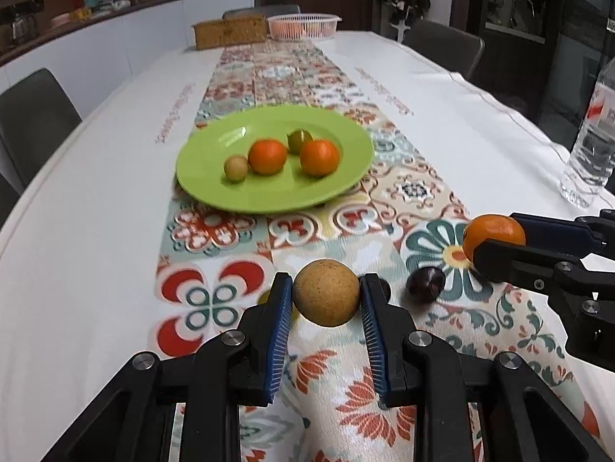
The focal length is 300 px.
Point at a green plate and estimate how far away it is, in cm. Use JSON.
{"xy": [284, 191], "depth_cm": 28.5}
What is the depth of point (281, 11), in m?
1.131
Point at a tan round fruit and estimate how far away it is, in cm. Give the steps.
Location: (325, 287)
Edges: (296, 275), (356, 309)
Span in the image = sqrt((356 - 296)^2 + (309 - 275)^2) = 69 px
Actual span: about 2.6 cm
Depth = focal length * actual span / span in the image = 300 * 2.6 / 69 = 11.3 cm
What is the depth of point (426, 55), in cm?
79.5
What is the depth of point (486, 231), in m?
0.135
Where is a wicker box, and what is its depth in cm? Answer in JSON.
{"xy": [218, 33], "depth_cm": 86.9}
